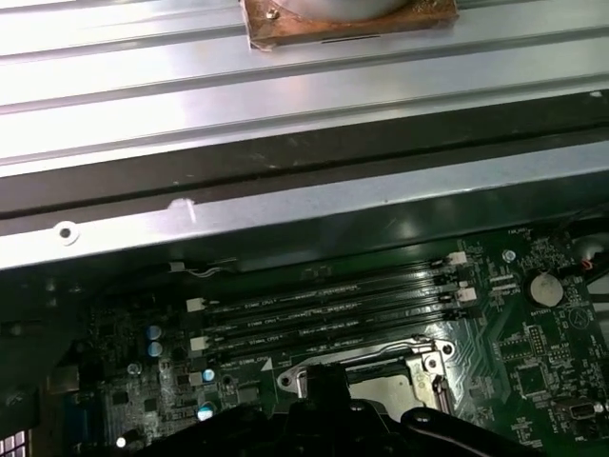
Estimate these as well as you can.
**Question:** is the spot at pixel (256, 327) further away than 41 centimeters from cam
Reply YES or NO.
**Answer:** NO

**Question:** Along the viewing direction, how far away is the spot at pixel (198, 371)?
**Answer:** 20.9 centimeters

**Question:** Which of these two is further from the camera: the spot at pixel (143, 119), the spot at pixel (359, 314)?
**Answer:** the spot at pixel (143, 119)

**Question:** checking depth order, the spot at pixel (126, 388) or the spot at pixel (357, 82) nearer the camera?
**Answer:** the spot at pixel (126, 388)

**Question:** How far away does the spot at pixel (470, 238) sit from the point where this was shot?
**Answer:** 23.0 centimeters

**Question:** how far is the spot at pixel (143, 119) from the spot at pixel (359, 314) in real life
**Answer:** 19.6 centimeters

